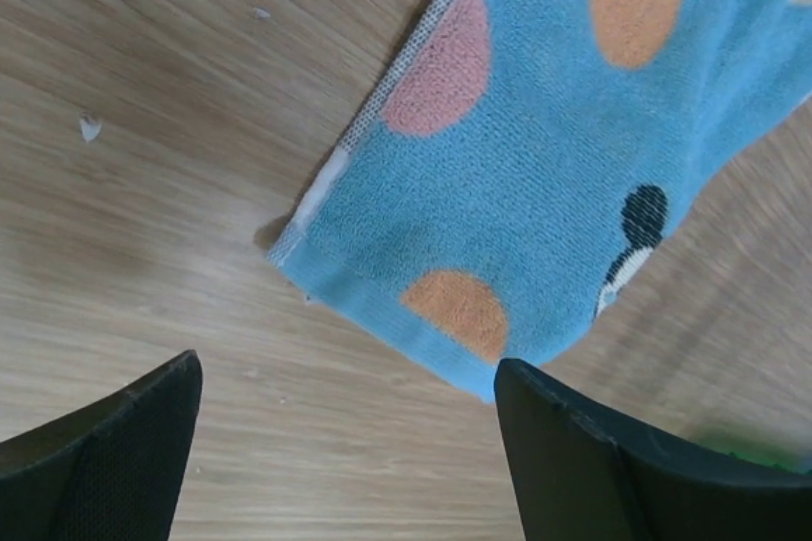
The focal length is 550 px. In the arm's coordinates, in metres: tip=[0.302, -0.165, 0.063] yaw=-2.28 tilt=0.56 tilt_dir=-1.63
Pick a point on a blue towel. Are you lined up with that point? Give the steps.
Blue towel: pixel (551, 119)
Spot straight below the gripper: (287, 284)
Offset right in the image ≈ 0.090 m
Offset up in the image ≈ 0.049 m
Image right, in the arm's axes = (cos(yaw), sin(yaw)) = (cos(-2.28), sin(-2.28)) = (-0.651, -0.759)
Image up, in the arm's axes = (-sin(yaw), cos(yaw)) = (0.759, -0.651)
Move = offset right × image right + offset up × image up = 0.090 × (-0.651, -0.759) + 0.049 × (0.759, -0.651) = (-0.021, -0.100) m
Goal = tip + move = (0.302, -0.165) + (-0.021, -0.100) = (0.281, -0.265) m
Distance to move = √((-0.021)² + (-0.100)²) = 0.102 m
Lined up (within 0.02 m)? 0.102 ≥ 0.02, so no
